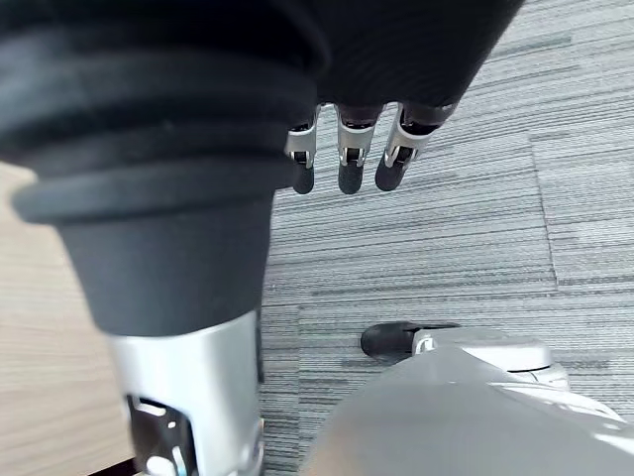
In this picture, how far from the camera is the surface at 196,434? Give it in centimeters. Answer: 5.5cm
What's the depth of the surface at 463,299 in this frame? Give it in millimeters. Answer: 541mm
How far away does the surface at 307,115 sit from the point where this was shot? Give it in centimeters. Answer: 6.1cm
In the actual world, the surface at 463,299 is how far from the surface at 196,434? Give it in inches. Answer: 22.6in
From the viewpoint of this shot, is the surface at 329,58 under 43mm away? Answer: no
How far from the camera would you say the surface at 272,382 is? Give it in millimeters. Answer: 623mm
